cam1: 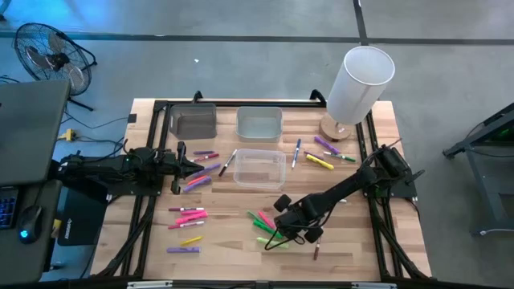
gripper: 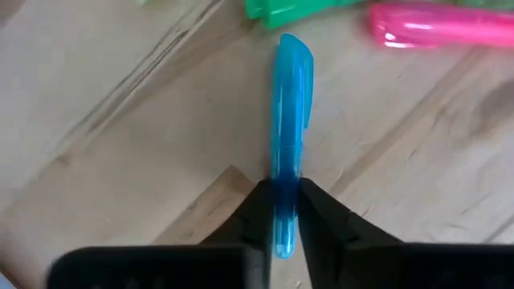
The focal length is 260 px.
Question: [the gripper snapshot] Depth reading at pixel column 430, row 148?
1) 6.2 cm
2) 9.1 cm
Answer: 2

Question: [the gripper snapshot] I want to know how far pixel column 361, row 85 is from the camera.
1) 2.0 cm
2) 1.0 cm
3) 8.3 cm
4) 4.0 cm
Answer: 3

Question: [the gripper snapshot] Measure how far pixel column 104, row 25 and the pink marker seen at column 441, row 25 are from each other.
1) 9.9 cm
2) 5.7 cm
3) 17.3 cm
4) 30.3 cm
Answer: 1

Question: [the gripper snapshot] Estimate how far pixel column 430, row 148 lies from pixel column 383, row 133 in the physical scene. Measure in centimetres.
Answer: 2.0 cm.

